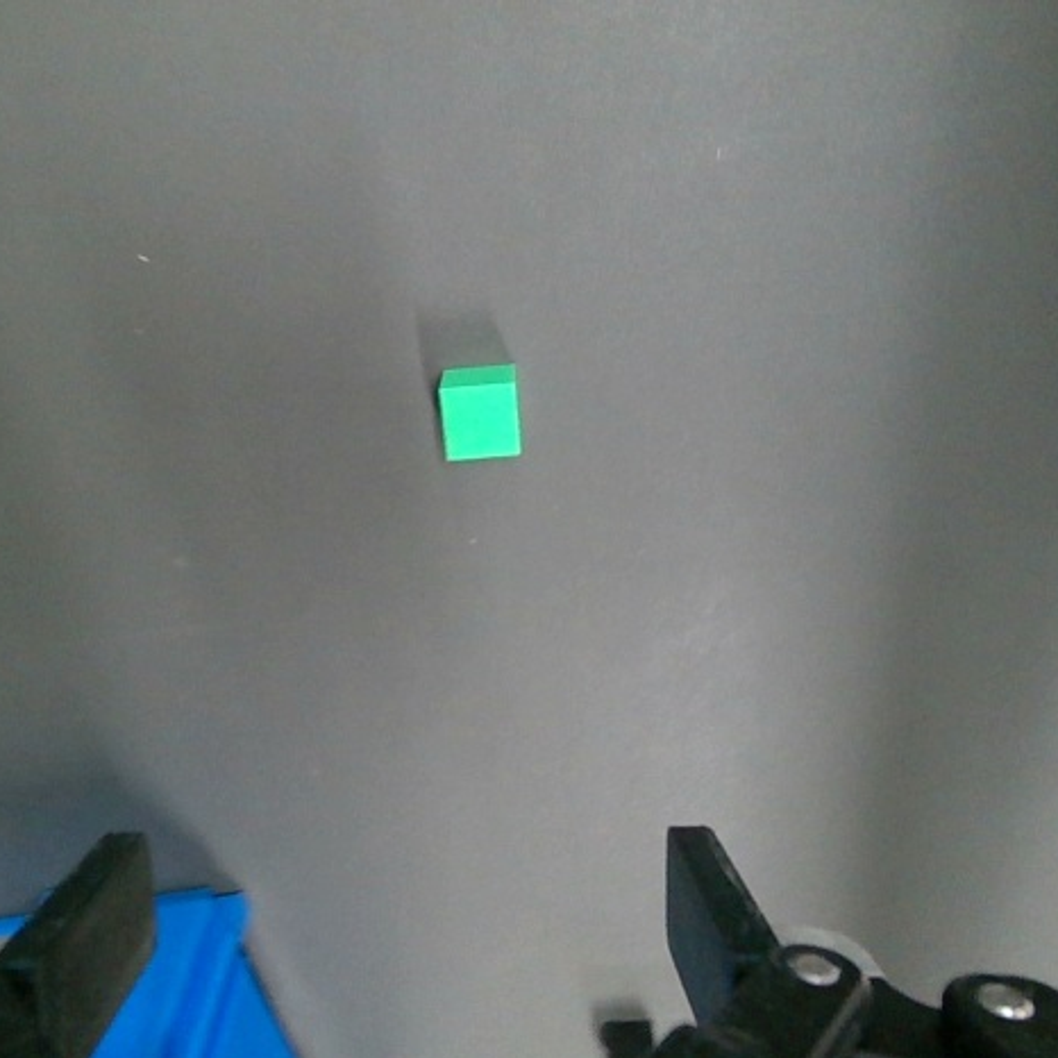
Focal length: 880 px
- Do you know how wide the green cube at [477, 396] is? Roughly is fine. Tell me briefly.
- I'd put it at 4 centimetres.
